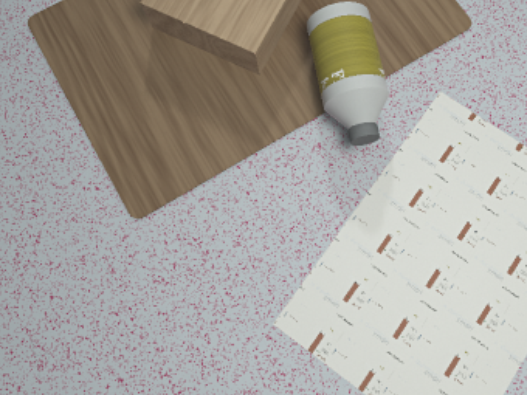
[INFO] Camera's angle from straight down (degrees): 14
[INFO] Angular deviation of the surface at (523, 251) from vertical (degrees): 90
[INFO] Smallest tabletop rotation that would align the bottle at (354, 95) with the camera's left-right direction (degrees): 81
